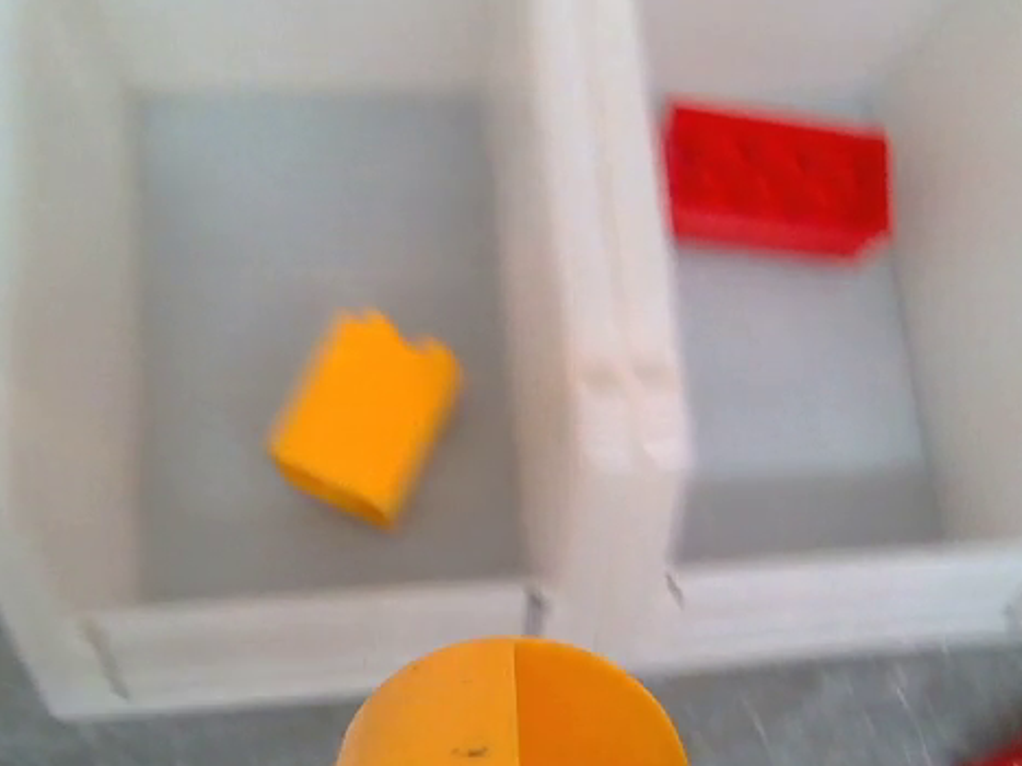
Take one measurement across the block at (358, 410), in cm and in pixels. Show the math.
Real size ~ 3.4 cm
Endpoints: (299, 382), (432, 446)
Size in the image = sqrt((432 - 299)**2 + (446 - 382)**2) = 148 px
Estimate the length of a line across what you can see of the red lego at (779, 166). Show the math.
Real size ~ 3.4 cm
Endpoints: (768, 249), (786, 121)
Size in the image = sqrt((786 - 768)**2 + (249 - 121)**2) = 129 px
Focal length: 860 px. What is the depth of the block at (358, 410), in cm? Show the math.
Distance from the camera = focal length * real size / size in the image = 860 * 3.4 / 148 = 19.8 cm
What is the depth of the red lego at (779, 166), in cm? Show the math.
Distance from the camera = focal length * real size / size in the image = 860 * 3.4 / 129 = 22.7 cm
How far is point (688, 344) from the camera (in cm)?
24.6
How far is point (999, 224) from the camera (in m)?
0.214
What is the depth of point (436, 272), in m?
0.241
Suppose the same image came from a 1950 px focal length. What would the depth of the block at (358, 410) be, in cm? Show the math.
Distance from the camera = focal length * real size / size in the image = 1950 * 3.4 / 148 = 44.8 cm
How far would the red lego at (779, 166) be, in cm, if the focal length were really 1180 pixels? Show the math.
Distance from the camera = focal length * real size / size in the image = 1180 * 3.4 / 129 = 31.1 cm
